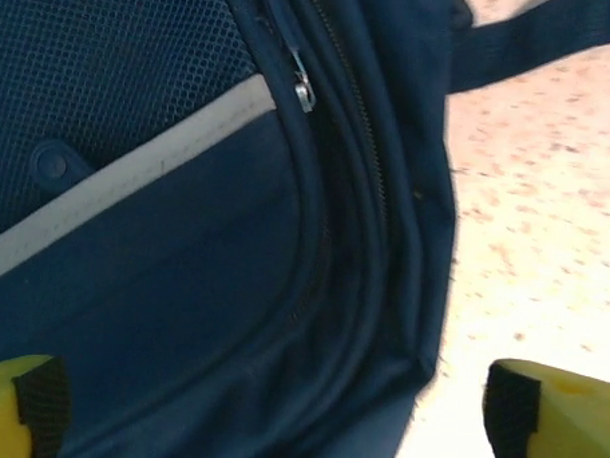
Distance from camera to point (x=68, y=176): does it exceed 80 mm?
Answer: yes
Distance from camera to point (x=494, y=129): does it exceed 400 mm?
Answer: no
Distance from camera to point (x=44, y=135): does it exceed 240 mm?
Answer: no
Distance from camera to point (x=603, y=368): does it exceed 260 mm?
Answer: no
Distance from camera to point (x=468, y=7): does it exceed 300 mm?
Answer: no
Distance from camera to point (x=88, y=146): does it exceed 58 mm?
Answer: yes
